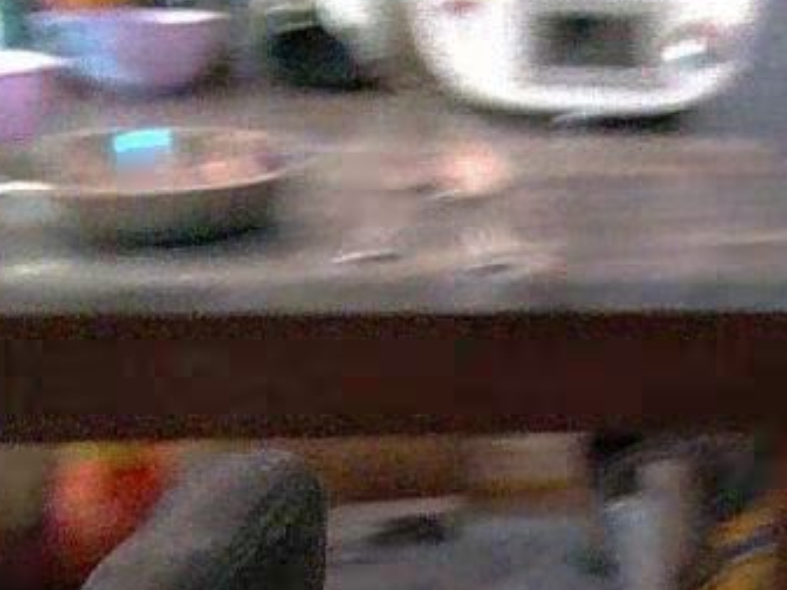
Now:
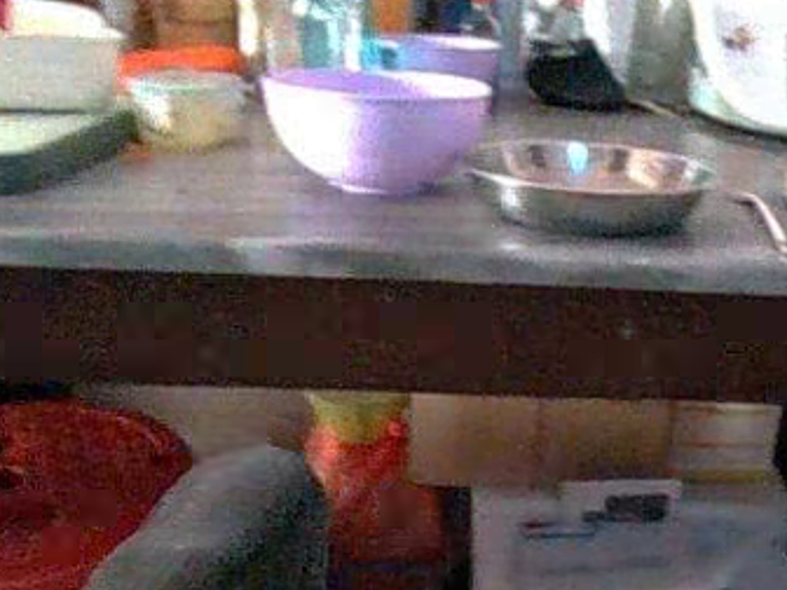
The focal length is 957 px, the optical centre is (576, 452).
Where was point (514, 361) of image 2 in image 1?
[55, 403]
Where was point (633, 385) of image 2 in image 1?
[224, 422]
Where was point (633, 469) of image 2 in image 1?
[413, 486]
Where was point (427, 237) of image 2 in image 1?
out of view
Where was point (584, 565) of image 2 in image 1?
out of view
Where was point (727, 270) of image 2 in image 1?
[280, 282]
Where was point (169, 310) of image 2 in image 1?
out of view
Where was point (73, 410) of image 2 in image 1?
out of view
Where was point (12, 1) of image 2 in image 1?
out of view
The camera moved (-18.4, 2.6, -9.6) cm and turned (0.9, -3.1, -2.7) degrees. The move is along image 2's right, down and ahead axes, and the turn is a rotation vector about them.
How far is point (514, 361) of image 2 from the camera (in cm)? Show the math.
In image 1: (55, 403)
Lens distortion: small
With the camera's turn undone = (55, 403) rotated by (-0.9, 3.1, 2.7) degrees = (123, 397)
Parallax in x = 123 − 514 = -391 px
Pixels from centre = 123 − 576 = -453 px
Depth = (focal length × move right − pixels from centre × move ahead) ÷ parallax = (957 × (-18.4) − (-453) × (-9.6)) ÷ (-391) = (-17608.8 − 4348.8) ÷ (-391) = -21957.6 ÷ (-391) = 56.2 cm
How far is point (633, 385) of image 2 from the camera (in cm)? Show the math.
In image 1: (224, 422)
Lens distortion: small
With the camera's turn undone = (224, 422) rotated by (-0.9, 3.1, 2.7) degrees = (283, 422)
Parallax in x = 283 − 633 = -350 px
Pixels from centre = 283 − 576 = -293 px
Depth = (focal length × move right − pixels from centre × move ahead) ÷ parallax = (957 × (-18.4) − (-293) × (-9.6)) ÷ (-350) = (-17608.8 − 2812.8) ÷ (-350) = -20421.6 ÷ (-350) = 58.3 cm
